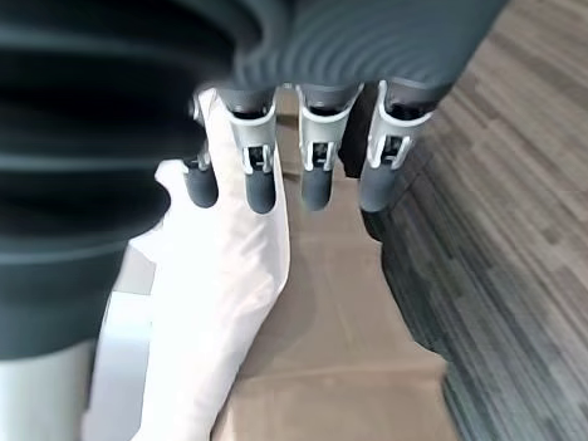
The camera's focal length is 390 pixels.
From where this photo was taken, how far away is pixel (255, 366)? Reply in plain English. 556 millimeters, roughly.
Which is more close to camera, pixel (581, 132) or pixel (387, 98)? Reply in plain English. That's pixel (387, 98).
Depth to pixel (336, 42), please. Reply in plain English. Pixel (336, 42) sits about 74 millimeters away.
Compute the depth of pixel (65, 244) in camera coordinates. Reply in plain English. Looks like 59 millimeters.
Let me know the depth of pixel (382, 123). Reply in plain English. About 136 millimeters from the camera.
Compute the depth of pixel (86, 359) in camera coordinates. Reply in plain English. Approximately 80 millimeters.
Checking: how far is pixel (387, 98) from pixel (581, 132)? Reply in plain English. About 825 millimeters.
